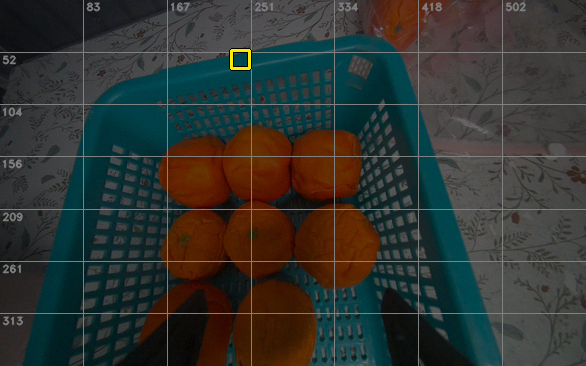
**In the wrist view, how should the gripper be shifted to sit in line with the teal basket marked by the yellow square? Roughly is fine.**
Left by 4 cm / up by 10 cm.

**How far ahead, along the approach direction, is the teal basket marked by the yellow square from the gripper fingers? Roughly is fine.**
About 13 cm.

